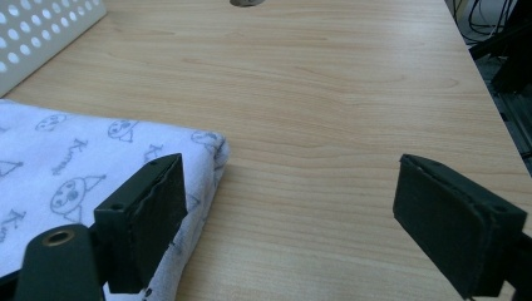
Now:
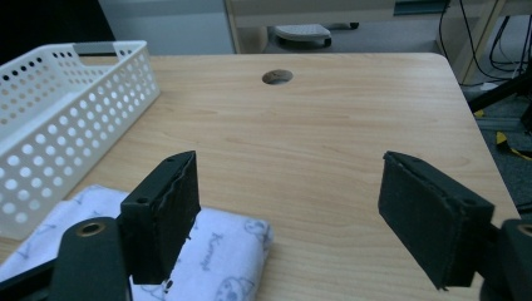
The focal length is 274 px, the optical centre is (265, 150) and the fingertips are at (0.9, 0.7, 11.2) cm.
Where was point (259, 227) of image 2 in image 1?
[209, 137]
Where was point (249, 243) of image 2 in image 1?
[195, 154]
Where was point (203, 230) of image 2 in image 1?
[140, 143]
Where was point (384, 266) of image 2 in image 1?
[361, 187]
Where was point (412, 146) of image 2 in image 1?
[396, 68]
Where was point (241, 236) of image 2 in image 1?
[186, 146]
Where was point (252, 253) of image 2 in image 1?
[198, 165]
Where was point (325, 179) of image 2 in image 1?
[296, 100]
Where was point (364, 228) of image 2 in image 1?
[339, 149]
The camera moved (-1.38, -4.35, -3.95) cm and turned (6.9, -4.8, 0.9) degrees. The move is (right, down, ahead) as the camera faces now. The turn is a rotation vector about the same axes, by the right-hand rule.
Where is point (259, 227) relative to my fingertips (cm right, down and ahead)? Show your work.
In image 1: (209, 137)
Lens distortion: small
Corrected for the turn = (209, 137) rotated by (-6.9, 4.8, -0.9) degrees = (233, 171)
Disparity in y = 171 - 227 = -56 px
Pixels from centre = 171 - 150 = 21 px
Depth = (focal length * move down - pixels from centre * move ahead) / disparity = (274 * (-4.35) - 21 * (-3.95)) / (-56) = (-1191.9 - (-82.95)) / (-56) = -1108.95 / (-56) = 19.8 cm
Right of the camera = (x - centre x) * depth / focal length = (259 - 265) * 19.8 / 274 = -0.4 cm
Down from the camera = (y - centre y) * depth / focal length = (227 - 150) * 19.8 / 274 = 5.6 cm
From the fingertips = (right, down, depth) - fingertips = (-0.4, 5.6, 19.8) - (0.9, 0.7, 11.2) = (-1.3, 4.9, 8.6) cm
Between the fingers? no
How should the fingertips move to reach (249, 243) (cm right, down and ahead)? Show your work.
In image 1: (195, 154)
Lens distortion: small
Corrected for the turn = (195, 154) rotated by (-6.9, 4.8, -0.9) degrees = (219, 188)
Disparity in y = 188 - 243 = -55 px
Pixels from centre = 188 - 150 = 38 px
Depth = (focal length * move down - pixels from centre * move ahead) / disparity = (274 * (-4.35) - 38 * (-3.95)) / (-55) = (-1191.9 - (-150.1)) / (-55) = -1041.8 / (-55) = 18.9 cm
Right of the camera = (x - centre x) * depth / focal length = (249 - 265) * 18.9 / 274 = -1.1 cm
Down from the camera = (y - centre y) * depth / focal length = (243 - 150) * 18.9 / 274 = 6.4 cm
From the fingertips = (right, down, depth) - fingertips = (-1.1, 6.4, 18.9) - (0.9, 0.7, 11.2) = (-2.0, 5.7, 7.7) cm
Between the fingers? no
